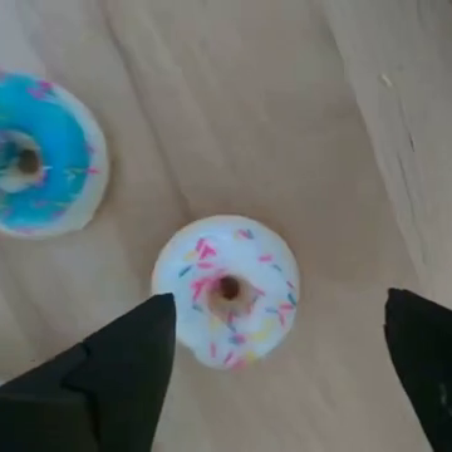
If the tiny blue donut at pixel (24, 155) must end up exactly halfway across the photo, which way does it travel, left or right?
right
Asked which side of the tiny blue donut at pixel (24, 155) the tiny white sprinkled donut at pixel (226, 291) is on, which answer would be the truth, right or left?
right
